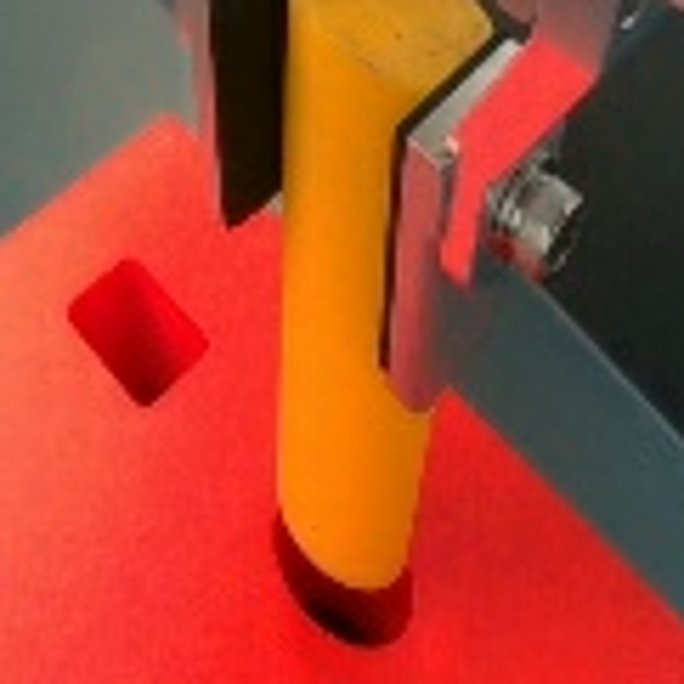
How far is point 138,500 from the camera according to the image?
8.32 inches

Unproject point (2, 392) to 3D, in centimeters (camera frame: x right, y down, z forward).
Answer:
(-8.8, 1.0, 22.4)

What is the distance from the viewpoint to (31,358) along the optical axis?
0.753ft

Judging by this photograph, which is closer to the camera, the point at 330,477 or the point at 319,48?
the point at 319,48

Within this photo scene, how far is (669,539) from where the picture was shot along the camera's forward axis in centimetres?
27.4

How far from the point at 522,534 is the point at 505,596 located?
14mm

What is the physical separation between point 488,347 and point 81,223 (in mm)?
138

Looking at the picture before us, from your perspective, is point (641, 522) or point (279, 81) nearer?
point (279, 81)

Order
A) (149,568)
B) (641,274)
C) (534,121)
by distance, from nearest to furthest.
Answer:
(534,121) < (149,568) < (641,274)

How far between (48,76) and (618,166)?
0.729 feet

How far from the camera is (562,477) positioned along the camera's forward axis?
0.927 feet

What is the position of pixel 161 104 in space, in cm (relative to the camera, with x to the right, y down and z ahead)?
(-7.2, -7.0, 35.3)

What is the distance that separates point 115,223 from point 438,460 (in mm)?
107

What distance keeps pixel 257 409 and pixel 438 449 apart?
0.153ft

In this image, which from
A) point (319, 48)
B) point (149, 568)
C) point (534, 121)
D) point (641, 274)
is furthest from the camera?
point (641, 274)

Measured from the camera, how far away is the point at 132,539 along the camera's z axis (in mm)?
206

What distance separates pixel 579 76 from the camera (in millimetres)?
106

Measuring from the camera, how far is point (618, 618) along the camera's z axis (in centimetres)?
20.5

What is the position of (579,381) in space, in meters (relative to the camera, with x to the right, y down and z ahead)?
(0.080, 0.010, 0.301)

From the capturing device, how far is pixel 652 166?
11.01 inches

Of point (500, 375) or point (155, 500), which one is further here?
point (500, 375)

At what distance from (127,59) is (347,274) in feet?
0.821

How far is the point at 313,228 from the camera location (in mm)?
145
